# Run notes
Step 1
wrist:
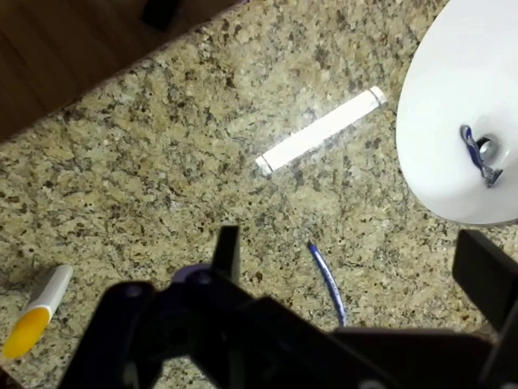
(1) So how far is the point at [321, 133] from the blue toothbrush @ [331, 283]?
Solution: 20cm
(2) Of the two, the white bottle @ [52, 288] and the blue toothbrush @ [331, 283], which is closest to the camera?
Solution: the white bottle
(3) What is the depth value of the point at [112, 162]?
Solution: 42cm
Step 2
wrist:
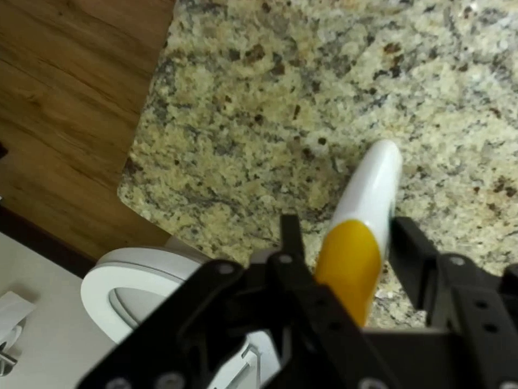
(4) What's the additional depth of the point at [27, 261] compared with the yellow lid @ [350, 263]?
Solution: 130cm
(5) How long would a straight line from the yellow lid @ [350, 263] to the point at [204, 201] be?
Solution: 14cm
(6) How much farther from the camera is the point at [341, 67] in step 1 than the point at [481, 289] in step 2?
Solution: 34cm
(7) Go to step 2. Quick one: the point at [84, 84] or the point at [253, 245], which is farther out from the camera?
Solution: the point at [84, 84]
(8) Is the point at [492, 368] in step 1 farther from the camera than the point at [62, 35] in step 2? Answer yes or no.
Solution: no
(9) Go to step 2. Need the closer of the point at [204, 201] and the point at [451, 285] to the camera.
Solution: the point at [451, 285]
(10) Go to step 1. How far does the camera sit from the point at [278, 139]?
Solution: 45cm
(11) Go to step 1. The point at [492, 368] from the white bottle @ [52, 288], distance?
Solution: 40cm
